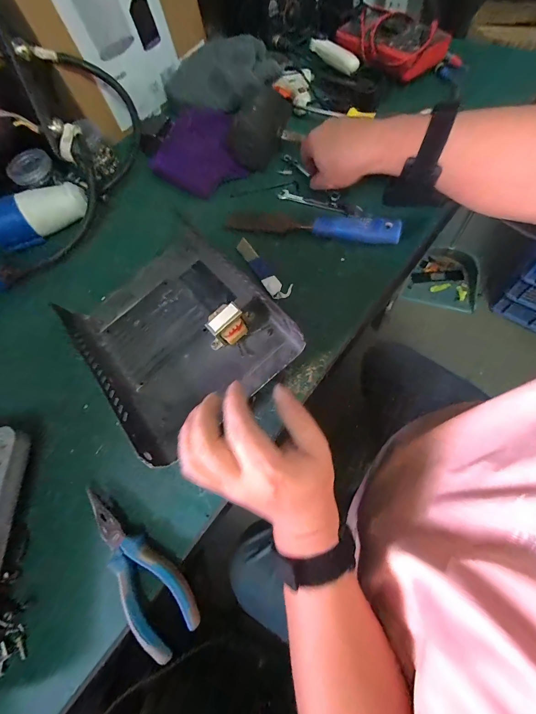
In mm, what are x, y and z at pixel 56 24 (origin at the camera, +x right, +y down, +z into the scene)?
(-288, -451, 409)

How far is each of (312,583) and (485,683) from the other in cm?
10.9

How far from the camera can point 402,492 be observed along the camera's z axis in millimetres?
304

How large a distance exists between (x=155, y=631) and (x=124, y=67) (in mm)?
744

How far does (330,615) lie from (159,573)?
0.477ft

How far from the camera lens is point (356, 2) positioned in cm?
54.0

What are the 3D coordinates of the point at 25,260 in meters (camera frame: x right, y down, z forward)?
(-0.351, -0.140, 0.436)

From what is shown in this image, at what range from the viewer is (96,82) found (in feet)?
1.552

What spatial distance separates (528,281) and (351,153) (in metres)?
1.009

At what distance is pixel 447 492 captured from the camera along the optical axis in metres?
0.266

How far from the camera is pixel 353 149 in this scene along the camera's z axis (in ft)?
1.081

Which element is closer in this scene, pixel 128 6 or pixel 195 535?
pixel 195 535

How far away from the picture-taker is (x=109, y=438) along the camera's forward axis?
0.337 m

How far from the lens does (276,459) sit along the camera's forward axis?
0.202 metres

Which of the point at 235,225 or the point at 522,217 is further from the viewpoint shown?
the point at 235,225

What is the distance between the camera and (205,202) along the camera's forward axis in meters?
0.446

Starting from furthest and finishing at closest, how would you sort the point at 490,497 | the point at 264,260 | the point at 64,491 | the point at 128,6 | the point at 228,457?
the point at 128,6, the point at 264,260, the point at 64,491, the point at 490,497, the point at 228,457

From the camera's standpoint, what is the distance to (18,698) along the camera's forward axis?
255 millimetres

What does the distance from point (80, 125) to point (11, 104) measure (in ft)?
0.290

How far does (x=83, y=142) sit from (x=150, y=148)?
95 mm

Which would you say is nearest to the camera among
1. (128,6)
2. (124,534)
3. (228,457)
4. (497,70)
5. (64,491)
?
(228,457)

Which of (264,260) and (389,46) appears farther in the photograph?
(389,46)

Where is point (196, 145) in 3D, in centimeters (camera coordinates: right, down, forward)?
(-11.3, -33.4, 47.6)
